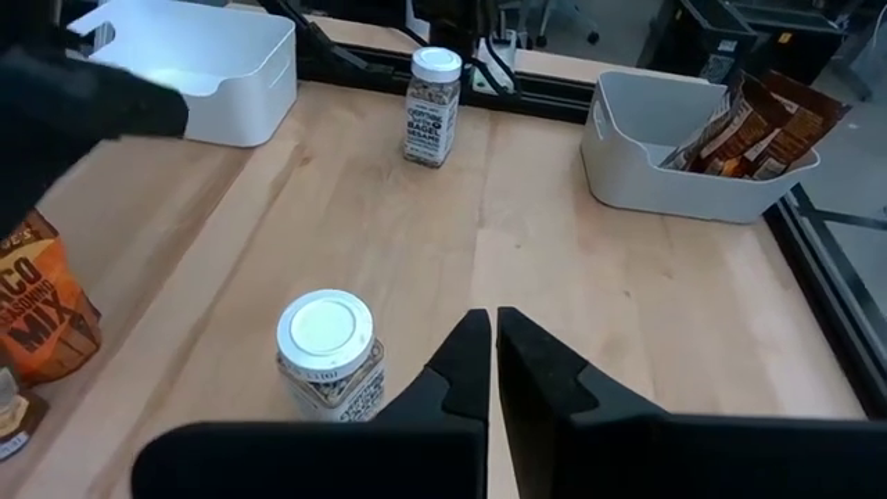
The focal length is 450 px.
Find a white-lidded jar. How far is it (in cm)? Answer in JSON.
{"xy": [330, 352], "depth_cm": 20.2}
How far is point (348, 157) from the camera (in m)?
0.465
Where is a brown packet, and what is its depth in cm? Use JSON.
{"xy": [818, 111], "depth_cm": 39.6}
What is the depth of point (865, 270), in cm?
168.3
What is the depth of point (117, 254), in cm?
35.3
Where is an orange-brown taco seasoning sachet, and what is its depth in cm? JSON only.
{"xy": [50, 337], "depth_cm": 26.5}
